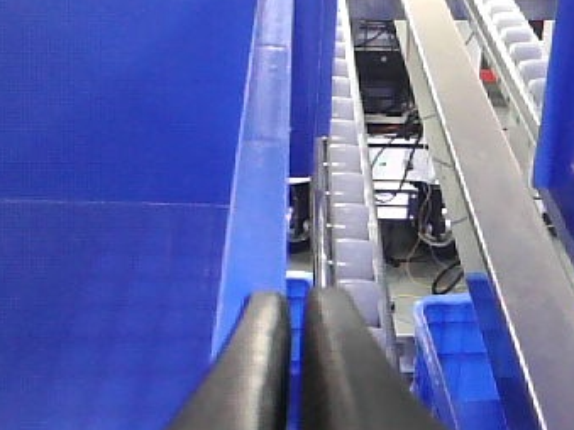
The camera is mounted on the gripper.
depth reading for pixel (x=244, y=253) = 19.7 centimetres
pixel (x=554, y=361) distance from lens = 34.0 centimetres
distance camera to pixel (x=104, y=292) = 42.6 centimetres
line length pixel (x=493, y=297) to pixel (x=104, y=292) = 19.0 centimetres
